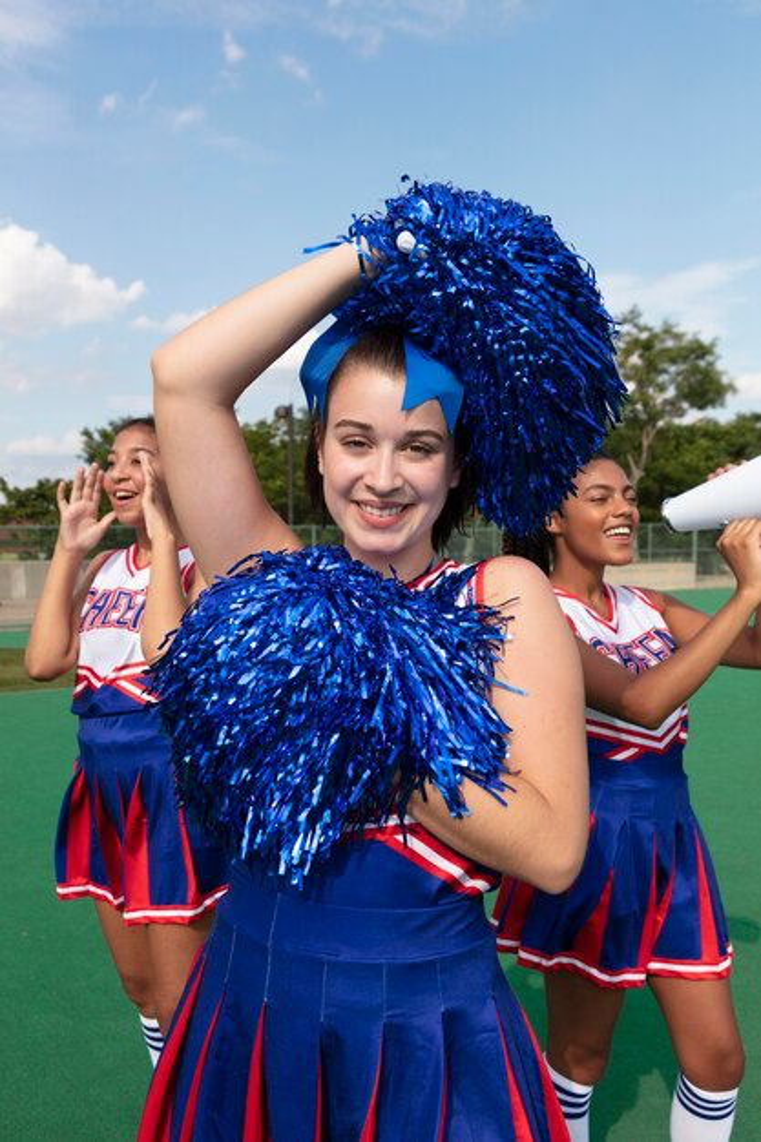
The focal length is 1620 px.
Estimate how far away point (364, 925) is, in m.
1.711
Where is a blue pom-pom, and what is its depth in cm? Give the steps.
Pixel: (325, 701)
Endpoints: (176, 741), (493, 657)
Size in the image = sqrt((493 - 176)^2 + (741 - 657)^2) = 328 px
Actual size: about 33.5 cm
Depth = focal length * actual size / size in the image = 1620 * 33.5 / 328 = 165.5 cm
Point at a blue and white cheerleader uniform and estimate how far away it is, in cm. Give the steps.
Pixel: (628, 840)
Endpoints: (625, 986), (635, 588)
Size in the image = sqrt((635 - 625)^2 + (986 - 588)^2) = 398 px
Actual size: about 64.6 cm
Depth = focal length * actual size / size in the image = 1620 * 64.6 / 398 = 262.9 cm
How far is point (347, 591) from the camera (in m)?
1.668
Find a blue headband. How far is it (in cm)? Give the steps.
Pixel: (415, 369)
Endpoints: (305, 358), (462, 391)
Size in the image = sqrt((462 - 305)^2 + (391 - 358)^2) = 160 px
Actual size: about 17.9 cm
Depth = focal length * actual size / size in the image = 1620 * 17.9 / 160 = 181.2 cm
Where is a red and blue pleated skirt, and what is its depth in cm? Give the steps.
Pixel: (351, 1018)
Endpoints: (176, 1015), (526, 1022)
Size in the image = sqrt((526 - 176)^2 + (1022 - 1015)^2) = 350 px
Actual size: about 37.1 cm
Depth = focal length * actual size / size in the image = 1620 * 37.1 / 350 = 171.7 cm
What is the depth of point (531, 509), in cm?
189.4
